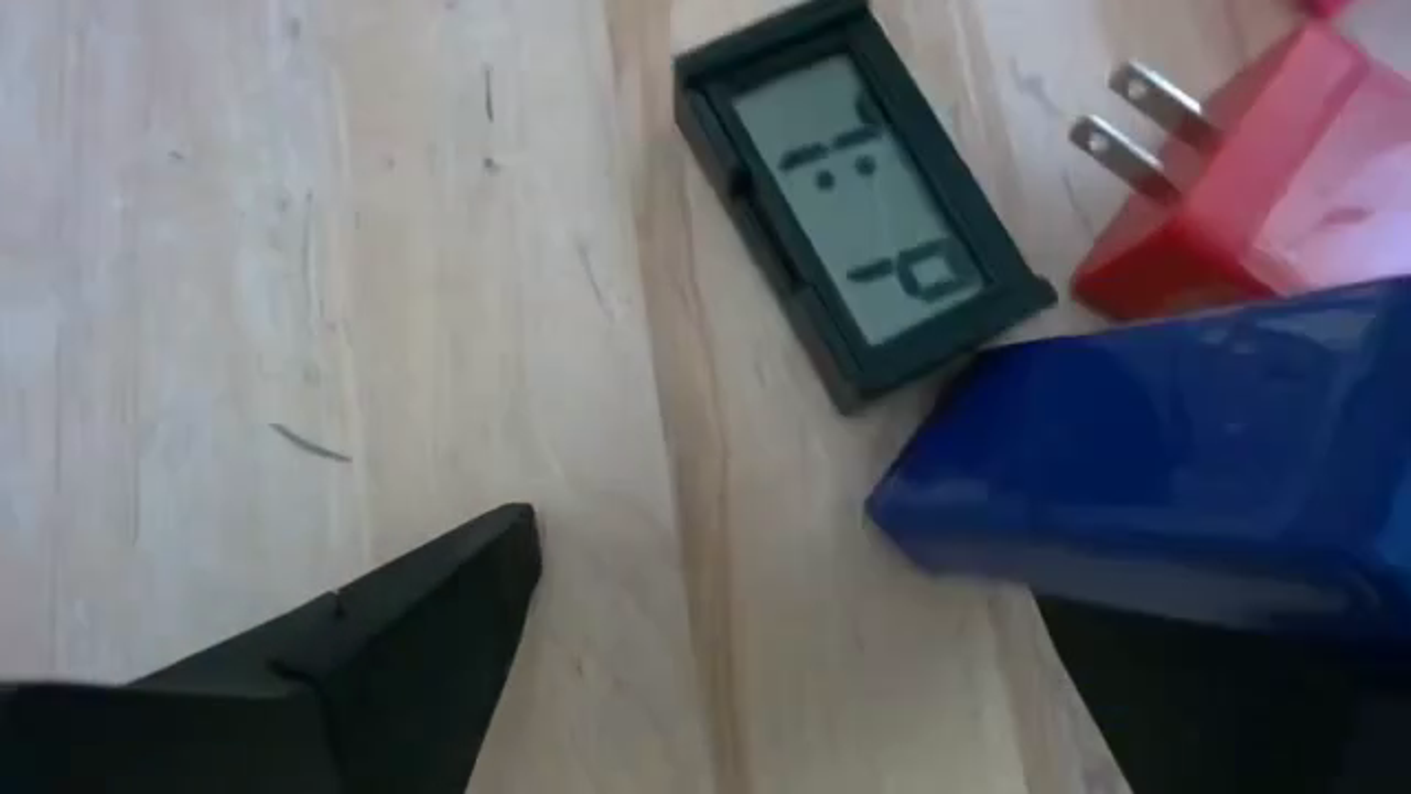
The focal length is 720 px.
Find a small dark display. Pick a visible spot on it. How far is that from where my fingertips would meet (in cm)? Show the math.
Where the fingertips would meet: at (777, 529), depth ≈ 11.0 cm
Small dark display: at (858, 199), depth ≈ 11.4 cm
Forward = object depth - fingertip depth = 11.4 - 11.0 = 0.4 cm
Right of the fingertips ≈ 1.3 cm
Down from the fingertips ≈ -5.2 cm
Total distance = sqrt(forward^2 + right^2 + down^2) = sqrt(0.4^2 + 1.3^2 + (-5.2)^2) = 5.4 cm
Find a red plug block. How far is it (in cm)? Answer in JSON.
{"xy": [1268, 179], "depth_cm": 10.5}
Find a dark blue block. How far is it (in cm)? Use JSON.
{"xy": [1147, 462], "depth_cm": 7.1}
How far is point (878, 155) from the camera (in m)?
0.116
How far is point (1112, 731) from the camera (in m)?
0.087
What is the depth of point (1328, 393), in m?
0.060
